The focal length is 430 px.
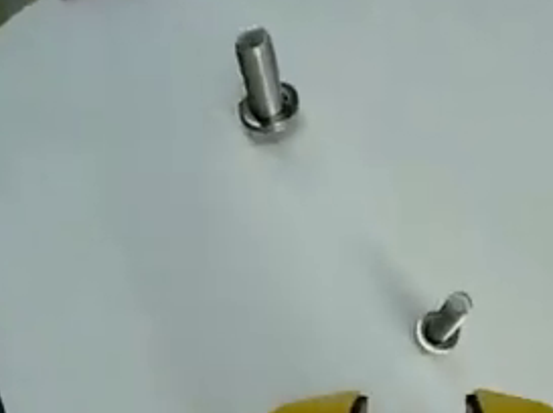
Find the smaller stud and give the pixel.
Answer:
(442,320)

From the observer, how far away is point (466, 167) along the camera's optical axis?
219 millimetres

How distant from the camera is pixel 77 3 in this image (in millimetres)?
392

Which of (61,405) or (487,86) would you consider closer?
(61,405)

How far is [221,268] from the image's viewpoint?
0.22 m

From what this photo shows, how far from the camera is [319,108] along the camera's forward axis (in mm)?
256

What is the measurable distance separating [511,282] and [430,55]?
0.534 feet

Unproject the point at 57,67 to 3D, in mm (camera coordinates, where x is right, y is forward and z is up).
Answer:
(-204, 337, 119)

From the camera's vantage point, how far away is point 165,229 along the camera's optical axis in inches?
9.26

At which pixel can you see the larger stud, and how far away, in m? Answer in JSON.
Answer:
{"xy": [258, 84], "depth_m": 0.216}

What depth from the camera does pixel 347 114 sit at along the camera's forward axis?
25.0 cm

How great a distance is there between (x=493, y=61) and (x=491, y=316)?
0.18 m

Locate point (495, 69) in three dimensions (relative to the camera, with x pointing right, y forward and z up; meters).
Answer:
(0.142, 0.250, 0.094)

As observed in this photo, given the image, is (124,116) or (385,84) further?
(124,116)

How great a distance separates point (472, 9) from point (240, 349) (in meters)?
0.29

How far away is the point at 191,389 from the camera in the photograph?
0.19m

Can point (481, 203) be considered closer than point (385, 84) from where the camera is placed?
Yes

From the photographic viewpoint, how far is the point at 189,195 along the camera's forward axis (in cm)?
24.3

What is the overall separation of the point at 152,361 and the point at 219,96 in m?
0.17
